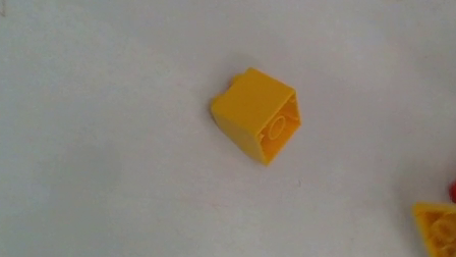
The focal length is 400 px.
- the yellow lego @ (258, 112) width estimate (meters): 0.041
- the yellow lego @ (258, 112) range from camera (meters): 0.186
